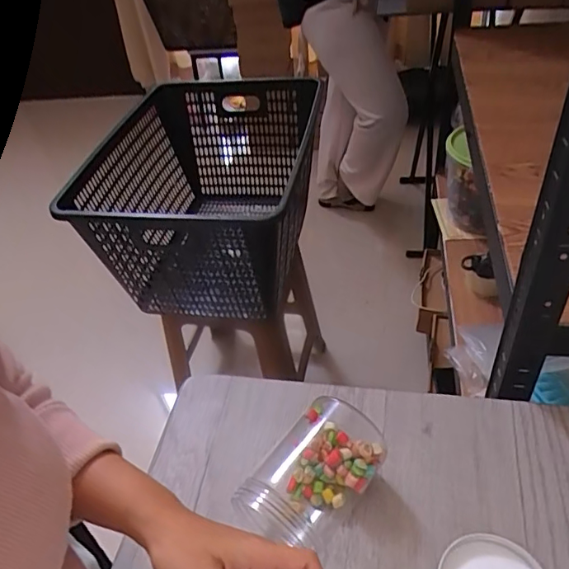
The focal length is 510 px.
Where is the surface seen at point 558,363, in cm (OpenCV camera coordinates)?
(32.4, 9.3, 60.8)

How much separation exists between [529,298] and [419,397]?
16.3cm

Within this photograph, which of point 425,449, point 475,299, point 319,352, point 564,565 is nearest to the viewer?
point 564,565

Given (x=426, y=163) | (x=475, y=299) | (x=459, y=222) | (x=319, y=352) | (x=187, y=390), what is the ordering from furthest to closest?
(x=426, y=163)
(x=319, y=352)
(x=459, y=222)
(x=475, y=299)
(x=187, y=390)

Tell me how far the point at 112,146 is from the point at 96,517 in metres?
0.985

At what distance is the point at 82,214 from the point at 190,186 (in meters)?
0.578

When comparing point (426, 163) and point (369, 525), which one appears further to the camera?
point (426, 163)

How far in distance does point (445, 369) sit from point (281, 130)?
0.744 metres

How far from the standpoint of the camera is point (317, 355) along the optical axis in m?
1.648

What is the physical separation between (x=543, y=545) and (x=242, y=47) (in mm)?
2337

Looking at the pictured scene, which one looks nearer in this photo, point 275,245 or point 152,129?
point 275,245

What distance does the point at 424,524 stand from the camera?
48.8 cm

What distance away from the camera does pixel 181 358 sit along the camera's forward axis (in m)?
1.285

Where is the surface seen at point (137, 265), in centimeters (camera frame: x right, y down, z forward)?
(-28.3, -3.6, 98.8)

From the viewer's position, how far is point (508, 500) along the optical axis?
493 millimetres

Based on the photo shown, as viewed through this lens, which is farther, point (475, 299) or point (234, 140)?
point (234, 140)

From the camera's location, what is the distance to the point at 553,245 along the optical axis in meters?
0.470

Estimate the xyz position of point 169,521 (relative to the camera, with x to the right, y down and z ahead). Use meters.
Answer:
(-0.077, 0.159, 0.345)

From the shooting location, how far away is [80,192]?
106.3 centimetres

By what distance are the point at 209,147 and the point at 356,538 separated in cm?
110.9

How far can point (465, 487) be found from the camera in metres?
0.507

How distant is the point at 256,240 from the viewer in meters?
0.957

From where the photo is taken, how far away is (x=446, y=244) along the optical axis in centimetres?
128.2
